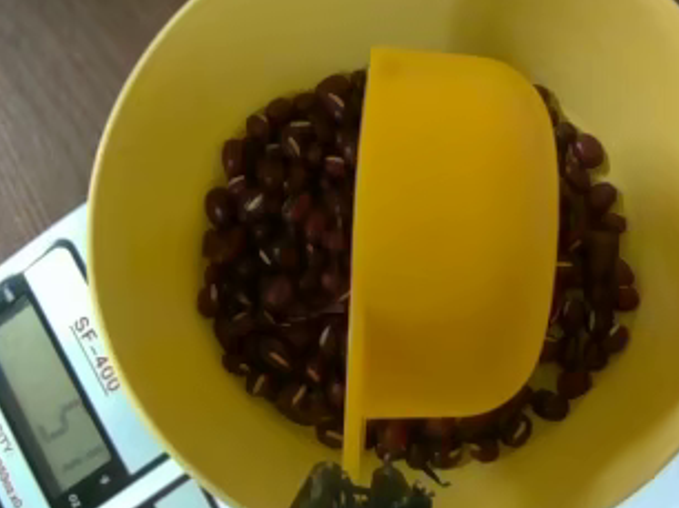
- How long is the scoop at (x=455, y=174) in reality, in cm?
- Approximately 5.7 centimetres.
